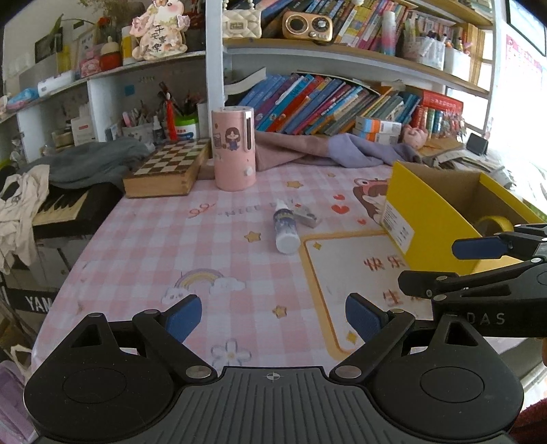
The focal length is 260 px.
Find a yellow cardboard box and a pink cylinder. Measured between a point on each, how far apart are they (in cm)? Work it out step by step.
Yellow cardboard box: pixel (431, 207), depth ≈ 28.6 cm
Pink cylinder: pixel (232, 122), depth ≈ 43.4 cm
Difference across the image ≈ 33.0 cm
Depth difference = 43.4 - 28.6 = 14.8 cm
Straight-line distance = √(difference across the image² + depth difference²) = √(33.0² + 14.8²) = 36.2 cm
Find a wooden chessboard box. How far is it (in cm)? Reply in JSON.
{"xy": [170, 171], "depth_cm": 48.2}
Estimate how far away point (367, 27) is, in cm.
54.5
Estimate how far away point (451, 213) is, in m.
0.25
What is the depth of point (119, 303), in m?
0.28
